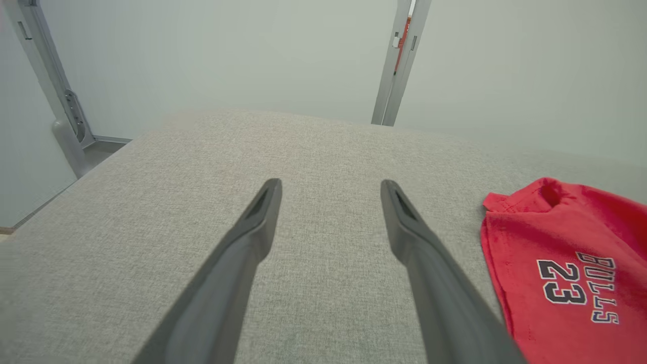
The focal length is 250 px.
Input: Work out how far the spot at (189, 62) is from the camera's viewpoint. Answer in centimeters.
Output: ~71.7cm
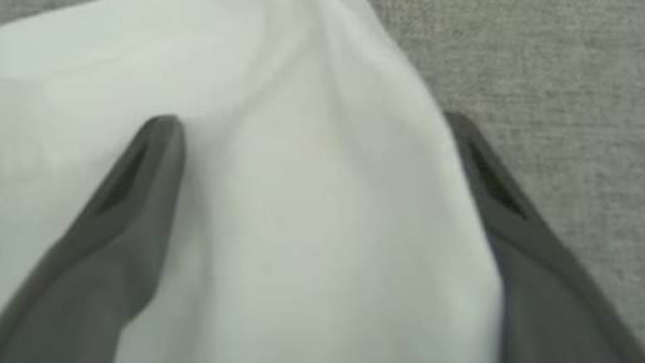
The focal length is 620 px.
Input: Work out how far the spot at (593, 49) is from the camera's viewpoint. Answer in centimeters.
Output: ~13.1cm
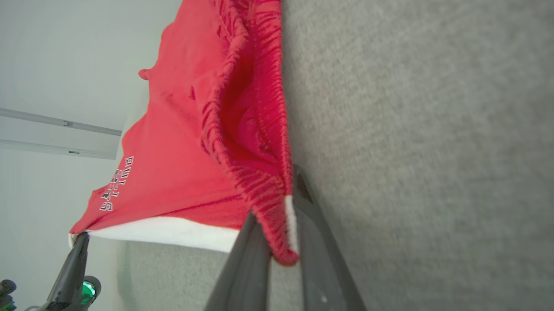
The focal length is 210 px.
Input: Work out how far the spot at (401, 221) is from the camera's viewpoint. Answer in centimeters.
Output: ~6.4cm
